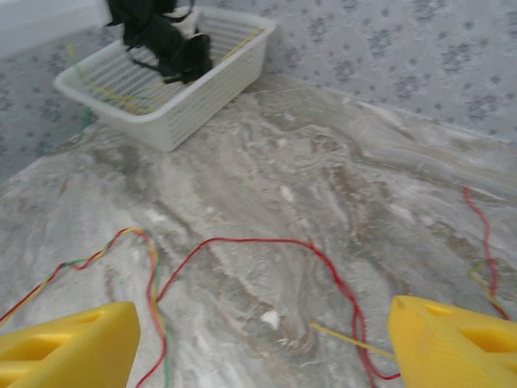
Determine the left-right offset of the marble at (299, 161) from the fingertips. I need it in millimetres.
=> 63 to the right
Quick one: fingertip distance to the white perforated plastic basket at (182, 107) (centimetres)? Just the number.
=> 43.9
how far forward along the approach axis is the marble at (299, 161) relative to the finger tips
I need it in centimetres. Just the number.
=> 40.3
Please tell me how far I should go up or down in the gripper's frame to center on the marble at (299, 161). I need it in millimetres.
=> 93 down
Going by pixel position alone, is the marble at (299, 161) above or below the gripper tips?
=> above
